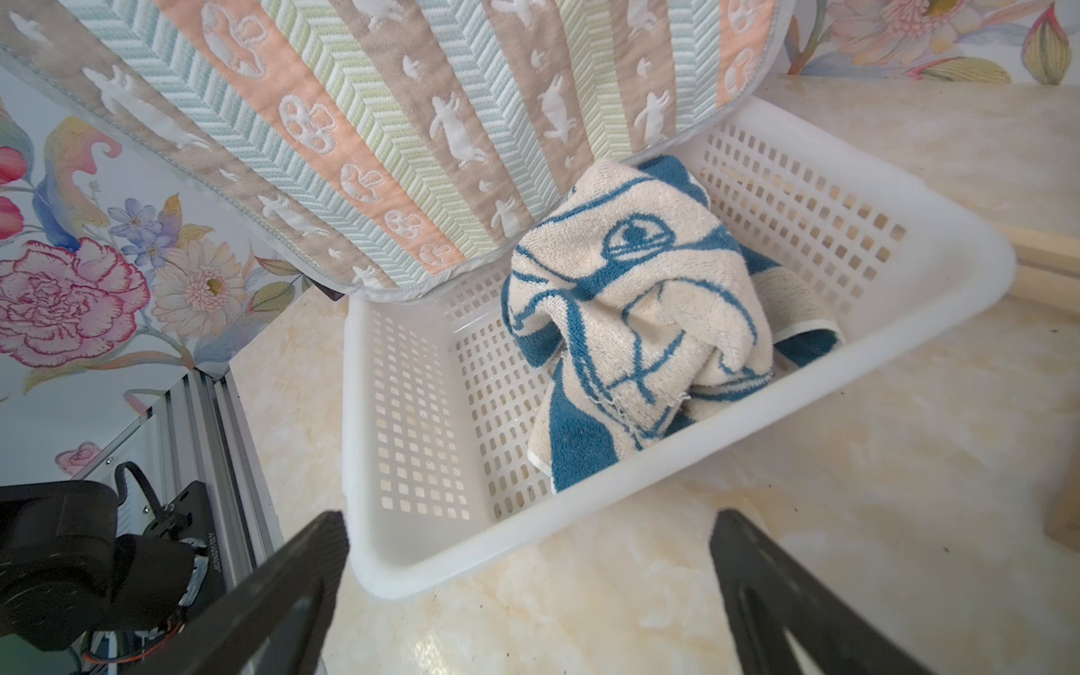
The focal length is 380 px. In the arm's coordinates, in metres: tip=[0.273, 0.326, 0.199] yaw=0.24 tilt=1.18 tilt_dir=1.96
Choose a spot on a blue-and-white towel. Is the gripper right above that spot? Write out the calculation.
Blue-and-white towel: at (628, 282)
Going straight down, the gripper lands at: (633, 611)
Offset right in the picture: about 0.036 m
Offset up in the picture: about 0.129 m
Picture right, in the arm's axes = (cos(yaw), sin(yaw)) = (cos(0.24), sin(0.24)) = (0.971, 0.238)
Picture up, in the arm's axes = (-sin(yaw), cos(yaw)) = (-0.238, 0.971)
Move = offset right * picture right + offset up * picture up = 0.036 * (0.971, 0.238) + 0.129 * (-0.238, 0.971) = (0.004, 0.134) m
Target = tip + move = (0.273, 0.326) + (0.004, 0.134) = (0.277, 0.460) m
Distance to move = sqrt(0.004^2 + 0.134^2) = 0.134 m
Lined up (within 0.02 m)? 0.134 >= 0.02, so no
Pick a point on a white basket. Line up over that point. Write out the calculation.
White basket: at (901, 259)
Going straight down, the gripper lands at: (633, 611)
Offset right in the picture: about 0.178 m
Offset up in the picture: about 0.135 m
Picture right, in the arm's axes = (cos(yaw), sin(yaw)) = (cos(0.24), sin(0.24)) = (0.971, 0.238)
Picture up, in the arm's axes = (-sin(yaw), cos(yaw)) = (-0.238, 0.971)
Move = offset right * picture right + offset up * picture up = 0.178 * (0.971, 0.238) + 0.135 * (-0.238, 0.971) = (0.141, 0.173) m
Target = tip + move = (0.273, 0.326) + (0.141, 0.173) = (0.414, 0.499) m
Distance to move = sqrt(0.141^2 + 0.173^2) = 0.223 m
Lined up before moving (within 0.02 m)? 0.223 >= 0.02, so no
